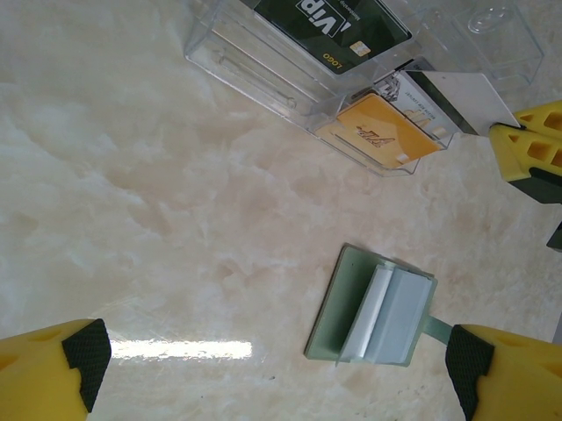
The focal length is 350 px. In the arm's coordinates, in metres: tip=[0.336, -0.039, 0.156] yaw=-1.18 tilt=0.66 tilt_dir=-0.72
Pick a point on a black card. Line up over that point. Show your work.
Black card: pixel (344, 32)
Spot straight below the gripper: (144, 235)
Gap right in the image ≈ 0.104 m
Gap up in the image ≈ 0.118 m
Image right, in the arm's axes = (cos(yaw), sin(yaw)) = (cos(-1.18), sin(-1.18)) = (0.381, -0.925)
Image up, in the arm's axes = (-sin(yaw), cos(yaw)) = (0.925, 0.381)
Move = gap right * image right + gap up * image up = 0.104 * (0.381, -0.925) + 0.118 * (0.925, 0.381) = (0.149, -0.051) m
New position = tip + move = (0.336, -0.039) + (0.149, -0.051) = (0.485, -0.090) m
Distance to move = sqrt(0.149^2 + (-0.051)^2) = 0.157 m
Lined up before the move (within 0.02 m)? 0.157 >= 0.02, so no
